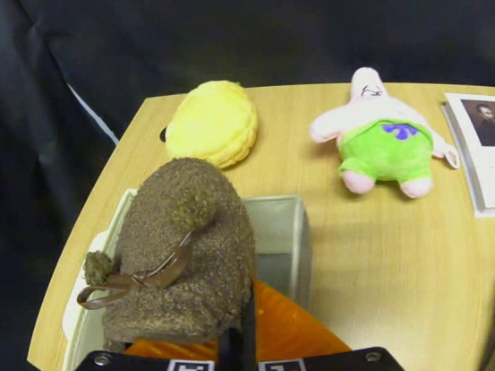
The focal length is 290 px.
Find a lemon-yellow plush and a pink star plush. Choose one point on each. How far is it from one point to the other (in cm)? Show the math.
Lemon-yellow plush: at (211, 123), depth ≈ 43.3 cm
Pink star plush: at (380, 135), depth ≈ 33.5 cm
Difference in the image plane ≈ 21.9 cm
Depth difference = 43.3 − 33.5 = 9.8 cm
Straight-line distance = √(difference in the image plane² + depth difference²) = √(21.9² + 9.8²) = 24.0 cm
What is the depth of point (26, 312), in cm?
57.7
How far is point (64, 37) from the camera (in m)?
0.66
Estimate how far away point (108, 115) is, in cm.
90.7
